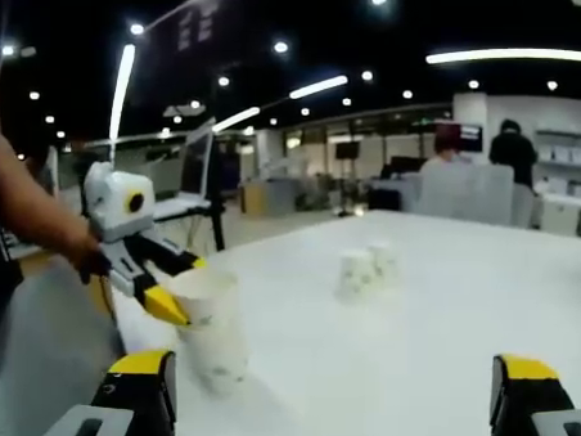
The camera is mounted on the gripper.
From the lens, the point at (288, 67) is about 4.13 m away.
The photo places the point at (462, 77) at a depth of 3.80 m.
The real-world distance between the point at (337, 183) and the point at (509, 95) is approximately 4.04 m.
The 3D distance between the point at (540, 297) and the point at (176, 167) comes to 6.73 m.
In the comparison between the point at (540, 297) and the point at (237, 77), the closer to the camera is the point at (540, 297).
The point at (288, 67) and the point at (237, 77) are 0.92 m apart.
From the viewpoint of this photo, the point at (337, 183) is 5.76 m away.
